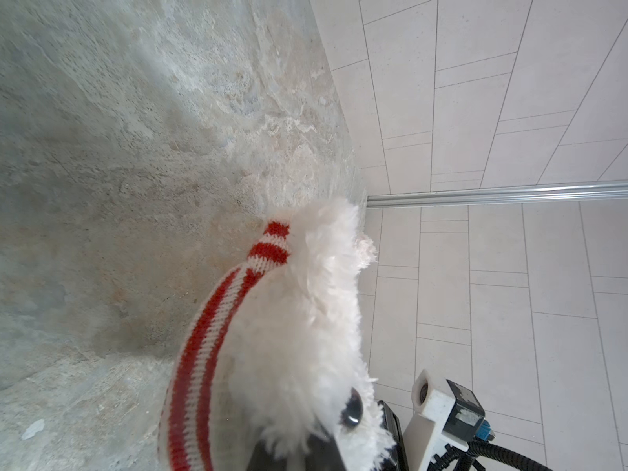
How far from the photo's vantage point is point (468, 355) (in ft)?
2.330

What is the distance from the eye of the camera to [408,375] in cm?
73.2

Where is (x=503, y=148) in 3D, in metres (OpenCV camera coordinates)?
(0.469, -0.200, 0.708)

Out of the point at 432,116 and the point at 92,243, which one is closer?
the point at 92,243

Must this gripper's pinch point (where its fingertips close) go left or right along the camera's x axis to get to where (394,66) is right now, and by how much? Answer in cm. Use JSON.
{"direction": "right", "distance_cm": 17.0}

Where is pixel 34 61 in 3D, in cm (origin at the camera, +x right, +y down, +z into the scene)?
(-14.5, -8.5, 13.0)

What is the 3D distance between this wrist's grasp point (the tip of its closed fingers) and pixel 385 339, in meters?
0.764

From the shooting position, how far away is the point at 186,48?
0.725 ft

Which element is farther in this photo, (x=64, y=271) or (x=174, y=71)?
(x=174, y=71)

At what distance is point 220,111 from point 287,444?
10.60 inches

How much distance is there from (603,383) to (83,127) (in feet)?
3.210

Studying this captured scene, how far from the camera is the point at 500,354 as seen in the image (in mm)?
692

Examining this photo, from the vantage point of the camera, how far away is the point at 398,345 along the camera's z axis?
0.768 metres

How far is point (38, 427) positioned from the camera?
0.408ft

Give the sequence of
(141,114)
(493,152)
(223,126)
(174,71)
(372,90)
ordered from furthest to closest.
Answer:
1. (493,152)
2. (372,90)
3. (223,126)
4. (174,71)
5. (141,114)

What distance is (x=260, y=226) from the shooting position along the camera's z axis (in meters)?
0.321

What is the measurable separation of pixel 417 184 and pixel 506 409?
60.1 cm

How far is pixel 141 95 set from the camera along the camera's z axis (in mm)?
183

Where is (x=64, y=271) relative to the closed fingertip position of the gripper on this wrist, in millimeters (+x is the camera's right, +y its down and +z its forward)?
(-134, -37, 48)

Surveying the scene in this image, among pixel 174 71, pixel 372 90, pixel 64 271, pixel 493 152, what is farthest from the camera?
pixel 493 152

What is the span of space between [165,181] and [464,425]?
0.305m

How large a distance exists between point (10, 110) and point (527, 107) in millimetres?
792

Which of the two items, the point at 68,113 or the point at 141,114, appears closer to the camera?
the point at 68,113

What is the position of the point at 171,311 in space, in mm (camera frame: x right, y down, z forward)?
(-116, 57, 203)

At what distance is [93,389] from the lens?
14.9 cm

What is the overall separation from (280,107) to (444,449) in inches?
15.67

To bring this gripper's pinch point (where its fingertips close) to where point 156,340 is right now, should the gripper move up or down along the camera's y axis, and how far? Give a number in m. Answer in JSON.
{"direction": "down", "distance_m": 0.019}
